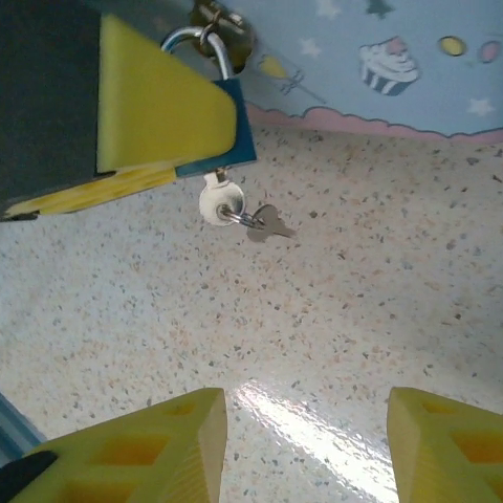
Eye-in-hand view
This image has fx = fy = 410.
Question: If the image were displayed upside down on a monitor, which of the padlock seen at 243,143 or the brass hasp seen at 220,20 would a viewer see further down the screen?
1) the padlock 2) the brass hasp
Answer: 2) the brass hasp

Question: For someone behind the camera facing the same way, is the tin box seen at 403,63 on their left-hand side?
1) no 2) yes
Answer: 1) no

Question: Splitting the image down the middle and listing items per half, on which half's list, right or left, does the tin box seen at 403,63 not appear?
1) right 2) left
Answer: 2) left

